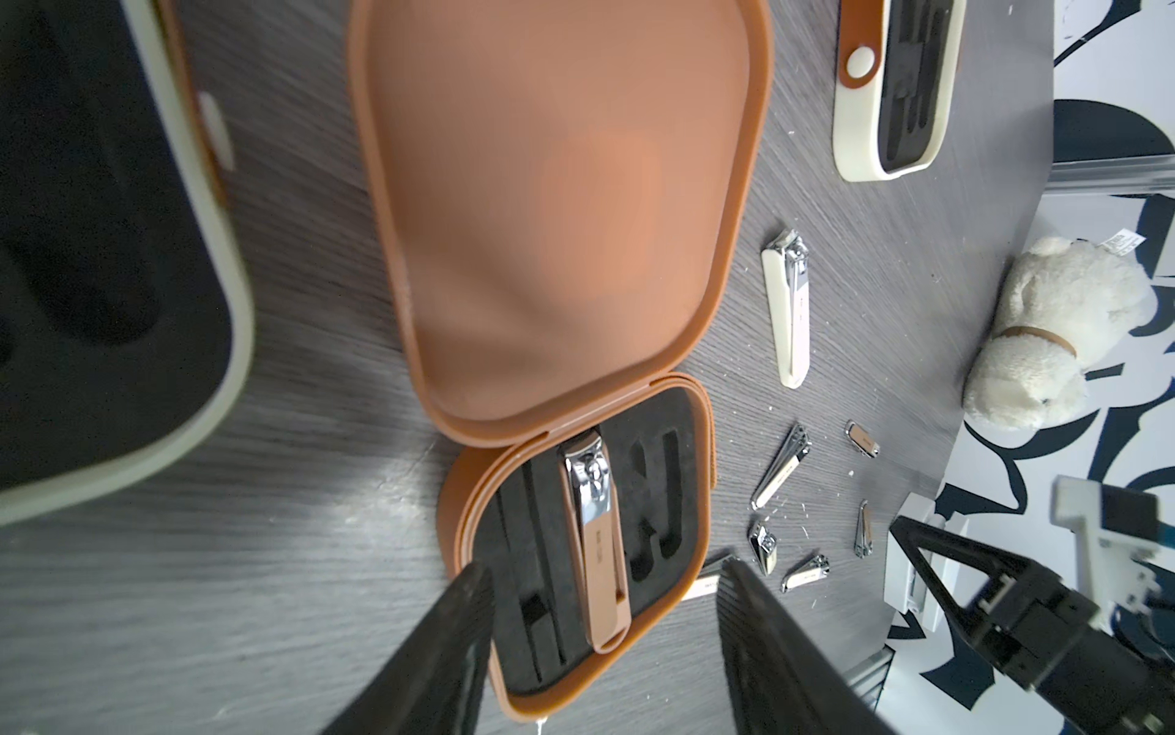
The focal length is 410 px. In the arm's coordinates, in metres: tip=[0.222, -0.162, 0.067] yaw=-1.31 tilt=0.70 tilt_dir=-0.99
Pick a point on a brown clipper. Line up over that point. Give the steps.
Brown clipper: pixel (589, 503)
Going straight down, the gripper lands at: (519, 509)
Error right in the picture ≈ 0.023 m
Error up in the picture ≈ -0.005 m
Picture right, in the arm's axes = (cos(yaw), sin(yaw)) = (cos(-1.31), sin(-1.31)) = (0.258, -0.966)
Picture up, in the arm's axes = (-sin(yaw), cos(yaw)) = (0.966, 0.258)
Move = error right · picture right + error up · picture up = 0.023 · (0.258, -0.966) + (-0.005) · (0.966, 0.258) = (0.001, -0.024) m
Target = tip + move = (0.222, -0.162) + (0.001, -0.024) = (0.223, -0.186) m
Distance to move = √(0.001² + (-0.024)²) = 0.024 m
Lined up already (within 0.02 m)? 0.024 ≥ 0.02, so no
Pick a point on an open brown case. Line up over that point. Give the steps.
Open brown case: pixel (560, 223)
Going straight down, the gripper lands at: (519, 509)
Error right in the picture ≈ 0.008 m
Error up in the picture ≈ 0.077 m
Picture right, in the arm's axes = (cos(yaw), sin(yaw)) = (cos(-1.31), sin(-1.31)) = (0.258, -0.966)
Picture up, in the arm's axes = (-sin(yaw), cos(yaw)) = (0.966, 0.258)
Move = error right · picture right + error up · picture up = 0.008 · (0.258, -0.966) + 0.077 · (0.966, 0.258) = (0.076, 0.012) m
Target = tip + move = (0.222, -0.162) + (0.076, 0.012) = (0.298, -0.150) m
Distance to move = √(0.076² + 0.012²) = 0.077 m
Lined up already (within 0.02 m)? 0.077 ≥ 0.02, so no
